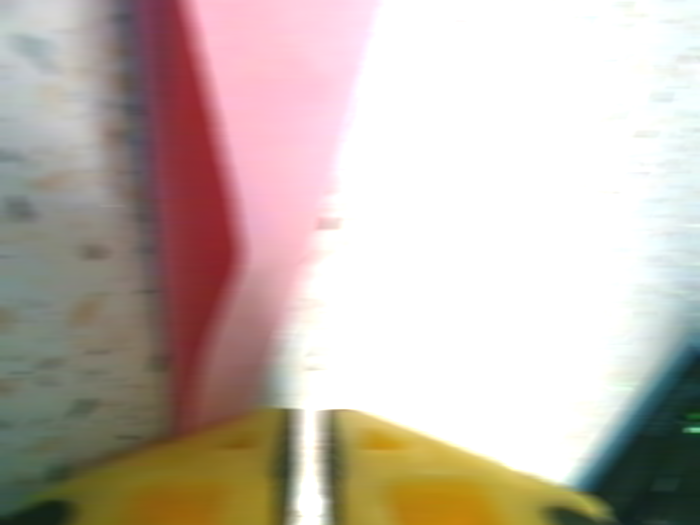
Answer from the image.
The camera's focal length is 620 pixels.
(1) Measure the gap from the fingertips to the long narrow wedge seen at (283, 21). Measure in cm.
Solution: 6.1
